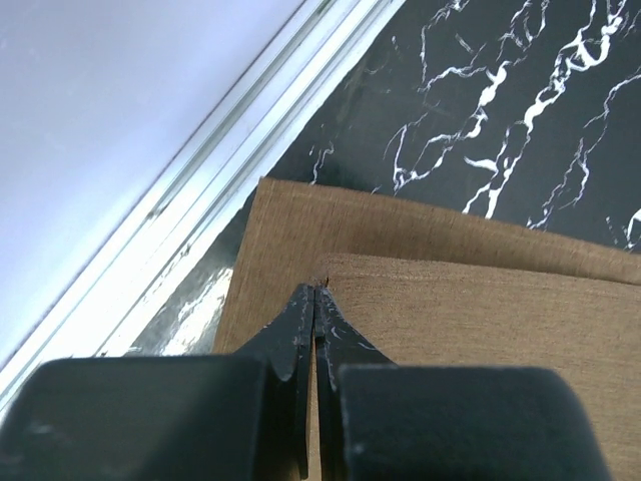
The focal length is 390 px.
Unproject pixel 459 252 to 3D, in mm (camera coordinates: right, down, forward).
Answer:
(91, 5, 257)

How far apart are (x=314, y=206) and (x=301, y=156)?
0.110ft

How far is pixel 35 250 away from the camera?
19.7cm

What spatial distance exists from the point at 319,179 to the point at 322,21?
0.106 m

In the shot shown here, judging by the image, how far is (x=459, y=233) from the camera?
25.7 cm

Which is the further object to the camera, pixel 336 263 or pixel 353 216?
pixel 353 216

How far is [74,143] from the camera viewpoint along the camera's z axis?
0.556 ft

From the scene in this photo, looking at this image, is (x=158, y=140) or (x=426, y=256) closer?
(x=158, y=140)

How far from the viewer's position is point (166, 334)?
24.1cm

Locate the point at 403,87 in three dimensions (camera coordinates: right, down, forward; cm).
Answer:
(5.4, -10.3, 25.7)

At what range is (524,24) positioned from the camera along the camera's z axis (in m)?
0.264

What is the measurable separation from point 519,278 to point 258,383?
10.08 inches

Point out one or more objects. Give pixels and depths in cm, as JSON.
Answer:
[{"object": "napkin", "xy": [480, 311], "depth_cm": 24.9}]

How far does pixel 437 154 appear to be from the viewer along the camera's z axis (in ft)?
0.842

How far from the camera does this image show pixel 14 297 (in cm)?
20.9

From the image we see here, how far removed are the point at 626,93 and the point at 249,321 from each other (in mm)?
299

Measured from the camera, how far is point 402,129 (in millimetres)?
256
